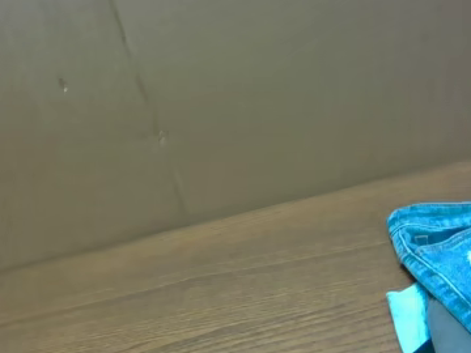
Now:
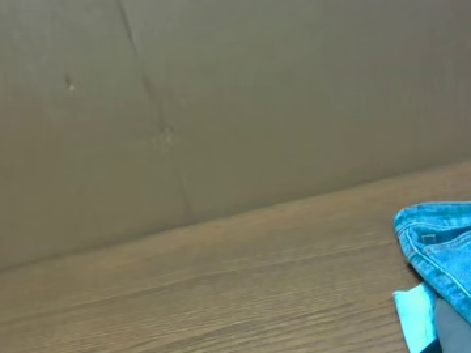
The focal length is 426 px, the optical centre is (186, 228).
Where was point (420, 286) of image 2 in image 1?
[413, 287]
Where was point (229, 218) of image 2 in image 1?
[224, 220]
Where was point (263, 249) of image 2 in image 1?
[258, 250]
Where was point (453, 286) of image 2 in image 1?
[445, 287]
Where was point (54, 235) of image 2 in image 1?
[49, 238]
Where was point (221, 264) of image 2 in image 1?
[216, 266]
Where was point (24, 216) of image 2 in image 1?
[18, 218]
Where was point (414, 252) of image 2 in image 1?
[407, 253]
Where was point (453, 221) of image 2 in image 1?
[445, 222]
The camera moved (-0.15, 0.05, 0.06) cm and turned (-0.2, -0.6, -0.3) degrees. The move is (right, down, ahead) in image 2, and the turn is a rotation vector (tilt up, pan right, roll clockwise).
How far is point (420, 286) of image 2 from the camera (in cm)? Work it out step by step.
In image 1: (413, 287)
Lens distortion: small
With the camera's turn undone = (413, 287) rotated by (0.2, 0.6, 0.3) degrees = (418, 287)
Parallax in x = 418 - 420 = -2 px, too small to triangulate
Depth ~ 36.9 cm
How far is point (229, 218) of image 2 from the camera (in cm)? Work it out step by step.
In image 1: (224, 220)
Lens distortion: small
With the camera's turn undone = (224, 220) rotated by (0.2, 0.6, 0.3) degrees = (229, 219)
Parallax in y = 219 - 218 = 1 px, too small to triangulate
Depth ~ 63.0 cm
